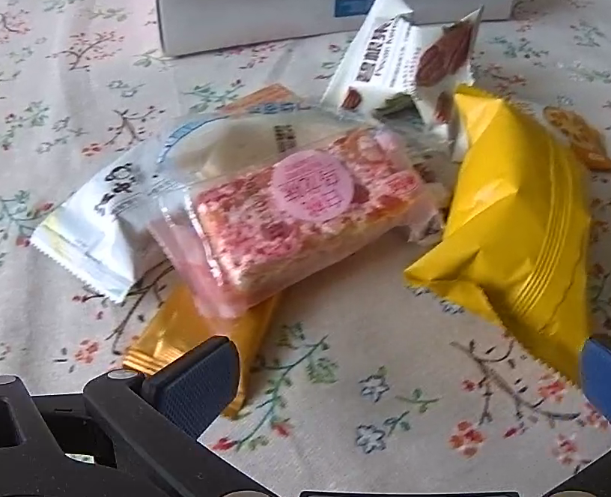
Question: Report the depth value at the point at (541, 55). Roughly is fine. Use a full sentence.
Answer: The image puts the point at (541, 55) at a depth of 34 centimeters.

Question: What distance is the white-and-brown packet from the camera at? Roughly is fine. Use a full sentence.
Answer: Judging by eye, the white-and-brown packet is 24 centimeters from the camera.

Question: I want to know how far the big yellow bag is from the camera. Roughly is fine. Use a full sentence.
Answer: The camera is separated from the big yellow bag by 16 centimeters.

Question: How far into the scene is the point at (360, 152), counting from the camera? Roughly is fine. Use a full sentence.
Answer: Seen from the camera, the point at (360, 152) lies at a depth of 20 centimeters.

